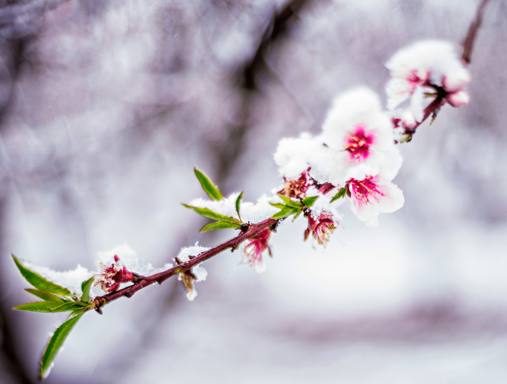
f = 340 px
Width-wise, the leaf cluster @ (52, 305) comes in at 0.033 m.
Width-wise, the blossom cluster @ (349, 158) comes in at 0.055 m.
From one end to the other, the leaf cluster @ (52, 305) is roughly 0.052 m.
